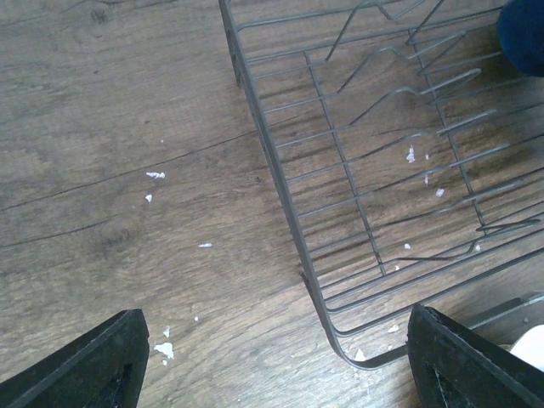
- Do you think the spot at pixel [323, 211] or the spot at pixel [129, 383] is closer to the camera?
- the spot at pixel [129, 383]
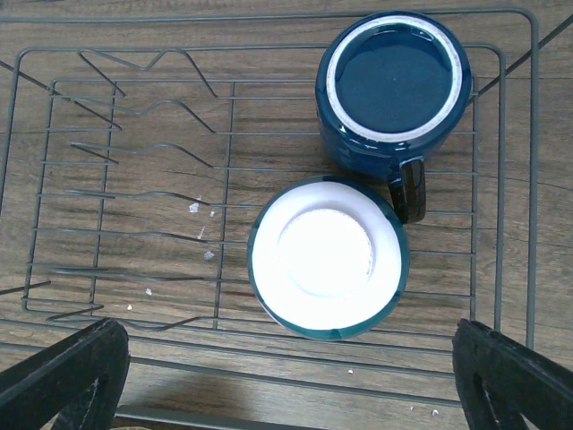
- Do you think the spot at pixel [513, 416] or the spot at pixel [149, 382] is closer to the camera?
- the spot at pixel [513, 416]
